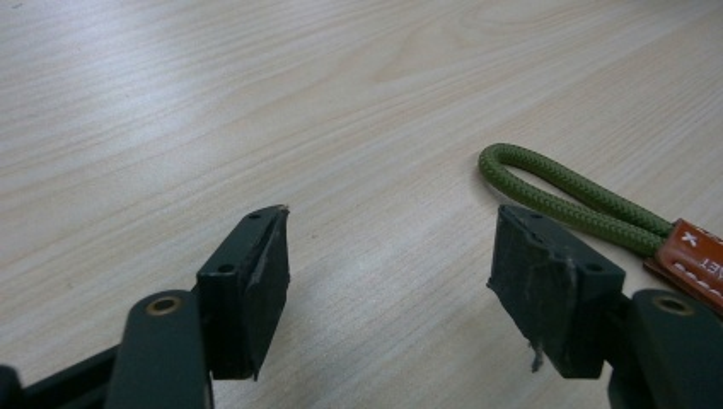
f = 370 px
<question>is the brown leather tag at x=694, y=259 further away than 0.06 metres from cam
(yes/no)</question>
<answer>yes</answer>
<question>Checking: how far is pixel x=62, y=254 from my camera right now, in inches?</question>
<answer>Its depth is about 4.6 inches.</answer>
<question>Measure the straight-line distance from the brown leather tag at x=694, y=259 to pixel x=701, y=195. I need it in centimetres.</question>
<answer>approx 5.0 centimetres</answer>
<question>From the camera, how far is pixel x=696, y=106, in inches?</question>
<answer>It's 7.3 inches away.</answer>
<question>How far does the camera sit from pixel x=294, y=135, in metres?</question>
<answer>Pixel x=294, y=135 sits about 0.154 metres away.</answer>
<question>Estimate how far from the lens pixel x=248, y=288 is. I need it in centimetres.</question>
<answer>I'd say 6.9 centimetres.</answer>
